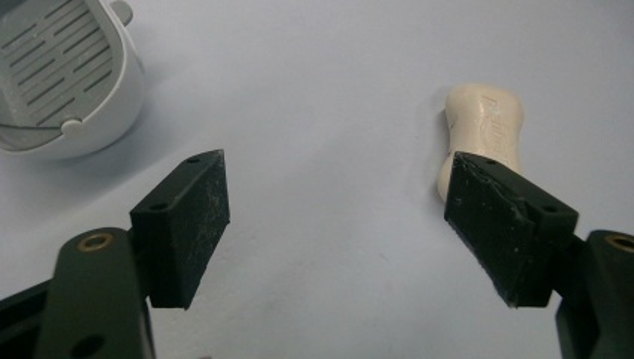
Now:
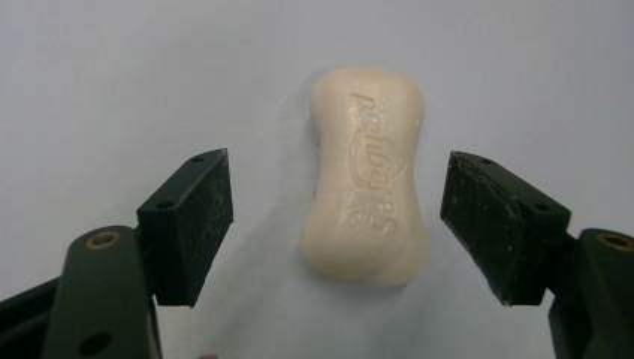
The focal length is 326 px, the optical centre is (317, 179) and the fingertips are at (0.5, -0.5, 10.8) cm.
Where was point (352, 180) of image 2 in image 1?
[482, 143]
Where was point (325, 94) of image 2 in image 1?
[462, 94]
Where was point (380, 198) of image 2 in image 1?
[501, 157]
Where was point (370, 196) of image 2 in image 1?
[494, 155]
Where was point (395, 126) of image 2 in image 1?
[509, 118]
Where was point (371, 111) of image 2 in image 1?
[494, 107]
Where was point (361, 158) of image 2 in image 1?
[488, 132]
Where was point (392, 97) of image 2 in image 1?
[508, 102]
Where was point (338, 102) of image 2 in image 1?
[473, 99]
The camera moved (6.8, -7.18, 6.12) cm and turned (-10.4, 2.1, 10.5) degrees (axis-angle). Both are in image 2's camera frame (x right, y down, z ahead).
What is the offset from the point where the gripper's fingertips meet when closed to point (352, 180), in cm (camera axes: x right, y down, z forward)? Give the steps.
Match in image 1: (482, 143)
Lens distortion: small
Without the rotation = (482, 143) rotated by (10.4, -2.1, -10.5) degrees = (459, 53)
Parallax in y = 53 - 180 = -127 px
Pixels from centre = 53 - 179 = -126 px
Depth = (focal length · move down - pixels from centre · move ahead) / parallax = (326 · (-7.18) - (-126) · 6.12) / (-127) = (-2340.68 - (-771.12)) / (-127) = -1569.56 / (-127) = 12.4 cm
Right of the camera = (x - centre x) · depth / focal length = (352 - 317) · 12.4 / 326 = 1.3 cm
Down from the camera = (y - centre y) · depth / focal length = (180 - 179) · 12.4 / 326 = 0.0 cm
Offset = (right, down, depth) - fingertips = (1.3, 0.0, 12.4) - (0.5, -0.5, 10.8) = (0.8, 0.5, 1.6) cm
Between the fingers? maybe
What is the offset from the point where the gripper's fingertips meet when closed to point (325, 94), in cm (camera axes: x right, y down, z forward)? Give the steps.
Match in image 1: (462, 94)
Lens distortion: small
Without the rotation = (462, 94) rotated by (10.4, -2.1, -10.5) degrees = (434, 3)
Parallax in x = 434 - 325 = 109 px
Pixels from centre = 434 - 317 = 117 px
Depth = (focal length · move right - pixels from centre · move ahead) / parallax = (326 · 6.8 - 117 · 6.12) / 109 = (2216.8 - 716.04) / 109 = 1500.76 / 109 = 13.8 cm
Right of the camera = (x - centre x) · depth / focal length = (325 - 317) · 13.8 / 326 = 0.3 cm
Down from the camera = (y - centre y) · depth / focal length = (94 - 179) · 13.8 / 326 = -3.6 cm
Offset = (right, down, depth) - fingertips = (0.3, -3.6, 13.8) - (0.5, -0.5, 10.8) = (-0.2, -3.1, 3.0) cm
Between the fingers? no
